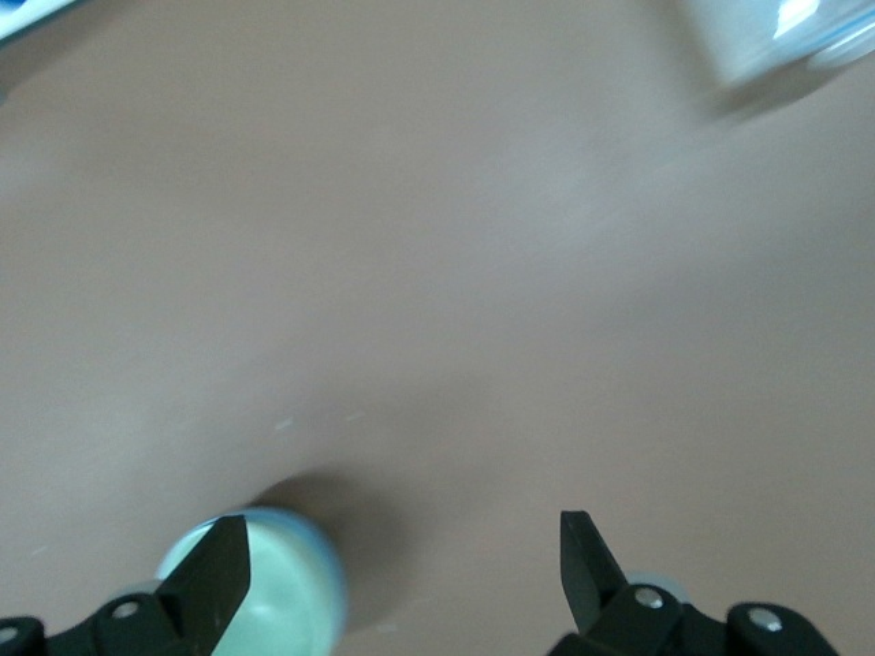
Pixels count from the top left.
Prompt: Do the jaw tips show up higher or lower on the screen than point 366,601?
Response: higher

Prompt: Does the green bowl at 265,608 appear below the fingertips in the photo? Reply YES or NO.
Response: YES

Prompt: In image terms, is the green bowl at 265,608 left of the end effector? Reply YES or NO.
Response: YES

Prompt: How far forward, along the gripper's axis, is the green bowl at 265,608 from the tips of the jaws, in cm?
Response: 18.1 centimetres

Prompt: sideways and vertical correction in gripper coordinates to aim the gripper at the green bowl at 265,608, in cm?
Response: left 10.8 centimetres, down 15.4 centimetres

